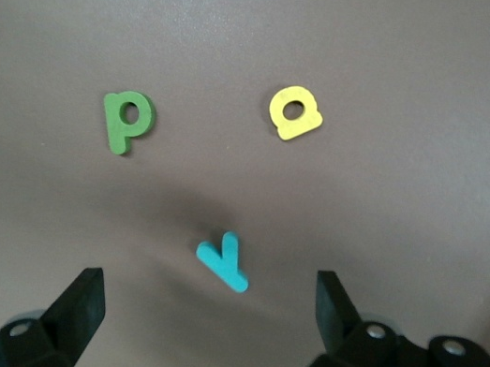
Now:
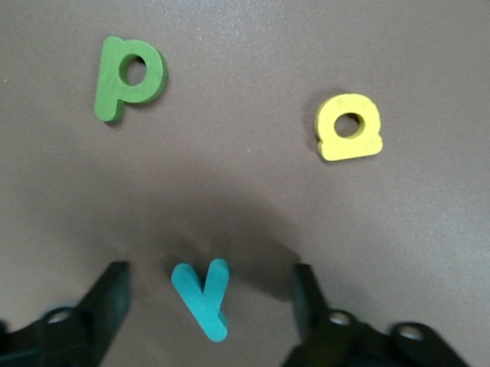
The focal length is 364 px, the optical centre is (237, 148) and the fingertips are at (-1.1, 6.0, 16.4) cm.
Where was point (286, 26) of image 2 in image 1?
[230, 50]
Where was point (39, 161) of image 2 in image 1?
[81, 195]
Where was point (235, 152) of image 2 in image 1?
[218, 151]
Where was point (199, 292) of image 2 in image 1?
[218, 259]
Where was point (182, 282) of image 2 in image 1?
[204, 255]
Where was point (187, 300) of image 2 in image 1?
[211, 266]
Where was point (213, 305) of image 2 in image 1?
[231, 265]
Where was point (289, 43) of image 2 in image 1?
[236, 61]
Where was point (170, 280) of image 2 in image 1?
[196, 256]
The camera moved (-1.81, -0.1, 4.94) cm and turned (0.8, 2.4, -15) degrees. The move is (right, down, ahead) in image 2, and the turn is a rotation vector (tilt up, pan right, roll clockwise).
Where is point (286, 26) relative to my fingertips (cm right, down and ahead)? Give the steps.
Same point in image 1: (230, 50)
Lens distortion: small
Without the rotation = (230, 50) rotated by (-0.8, -2.4, 15) degrees = (240, 55)
Shift in x = 240 - 286 = -46 px
Pixels from centre = 240 - 237 = 3 px
Depth = (focal length * move right - pixels from centre * move ahead) / shift = (364 * (-1.81) - 3 * 4.94) / (-46) = (-658.84 - 14.82) / (-46) = -673.66 / (-46) = 14.6 cm
Right of the camera = (x - centre x) * depth / focal length = (286 - 237) * 14.6 / 364 = 2.0 cm
Down from the camera = (y - centre y) * depth / focal length = (26 - 148) * 14.6 / 364 = -4.9 cm
From the fingertips = (right, down, depth) - fingertips = (2.0, -4.9, 14.6) - (-1.1, 6.0, 16.4) = (3.1, -10.9, -1.8) cm
Is that point where the fingertips would close? no
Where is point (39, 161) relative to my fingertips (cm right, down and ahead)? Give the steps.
Same point in image 1: (81, 195)
Lens distortion: small
Without the rotation = (81, 195) rotated by (-0.8, -2.4, 15) degrees = (55, 156)
Shift in x = 55 - 39 = 16 px
Pixels from centre = 55 - 237 = -182 px
Depth = (focal length * move right - pixels from centre * move ahead) / shift = (364 * (-1.81) - (-182) * 4.94) / 16 = (-658.84 - (-899.08)) / 16 = 240.24 / 16 = 15.0 cm
Right of the camera = (x - centre x) * depth / focal length = (39 - 237) * 15.0 / 364 = -8.2 cm
Down from the camera = (y - centre y) * depth / focal length = (161 - 148) * 15.0 / 364 = 0.5 cm
From the fingertips = (right, down, depth) - fingertips = (-8.2, 0.5, 15.0) - (-1.1, 6.0, 16.4) = (-7.1, -5.5, -1.4) cm
Is that point where the fingertips would close? no
